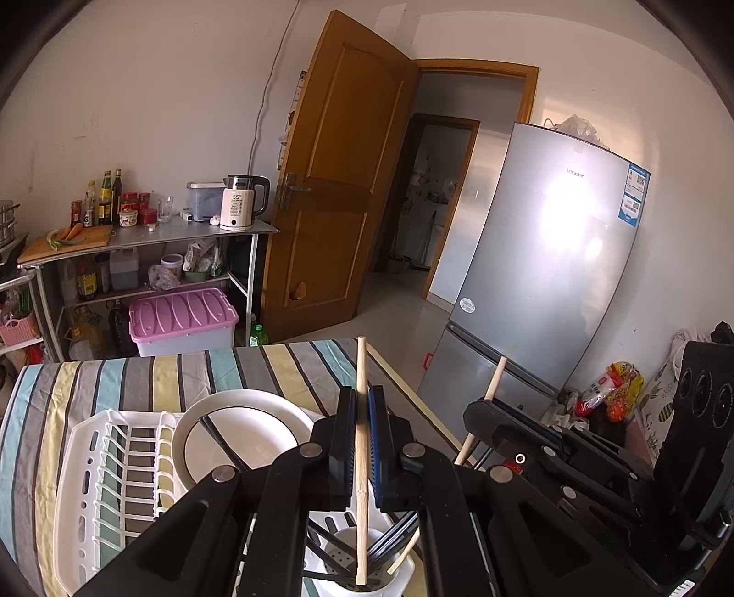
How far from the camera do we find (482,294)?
0.915m

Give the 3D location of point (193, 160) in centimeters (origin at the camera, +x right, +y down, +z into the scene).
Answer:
(-89.8, -84.7, 110.9)

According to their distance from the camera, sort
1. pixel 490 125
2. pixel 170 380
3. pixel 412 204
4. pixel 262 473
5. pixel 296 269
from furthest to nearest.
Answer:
1. pixel 412 204
2. pixel 490 125
3. pixel 296 269
4. pixel 170 380
5. pixel 262 473

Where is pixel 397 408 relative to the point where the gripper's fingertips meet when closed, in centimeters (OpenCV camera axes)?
(5.6, 11.5, 33.2)

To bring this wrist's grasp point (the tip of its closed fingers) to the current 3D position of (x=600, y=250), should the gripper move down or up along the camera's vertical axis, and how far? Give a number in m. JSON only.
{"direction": "up", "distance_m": 0.239}

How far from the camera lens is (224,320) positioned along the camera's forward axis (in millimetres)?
1238

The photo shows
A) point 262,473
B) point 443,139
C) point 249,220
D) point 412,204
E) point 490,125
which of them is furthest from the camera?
point 412,204

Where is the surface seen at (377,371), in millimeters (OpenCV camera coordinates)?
(26, 98, 542)

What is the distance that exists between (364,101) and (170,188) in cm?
116.3

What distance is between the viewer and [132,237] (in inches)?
32.27

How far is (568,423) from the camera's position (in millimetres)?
900

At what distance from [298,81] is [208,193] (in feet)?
3.077

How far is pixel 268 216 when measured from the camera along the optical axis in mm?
1335

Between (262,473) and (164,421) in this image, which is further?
(164,421)

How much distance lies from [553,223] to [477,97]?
2.535 m

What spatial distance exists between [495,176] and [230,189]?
235.0cm

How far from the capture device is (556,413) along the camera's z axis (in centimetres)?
95.2

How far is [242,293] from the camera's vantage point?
141.4 centimetres

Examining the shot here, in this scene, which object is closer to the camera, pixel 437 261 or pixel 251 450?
pixel 251 450

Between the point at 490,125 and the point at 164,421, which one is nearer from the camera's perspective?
the point at 164,421

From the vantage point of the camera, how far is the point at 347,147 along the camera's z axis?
1.367 metres

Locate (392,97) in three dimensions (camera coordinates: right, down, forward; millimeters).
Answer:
(182, -1398, 1355)

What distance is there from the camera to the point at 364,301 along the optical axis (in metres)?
2.669

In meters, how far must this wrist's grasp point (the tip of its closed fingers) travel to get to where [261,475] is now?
0.070

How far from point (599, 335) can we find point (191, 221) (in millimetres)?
2094

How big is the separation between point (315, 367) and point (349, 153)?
136.8cm

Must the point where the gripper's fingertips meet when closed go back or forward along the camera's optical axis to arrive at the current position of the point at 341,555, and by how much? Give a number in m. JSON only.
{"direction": "forward", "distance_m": 0.052}
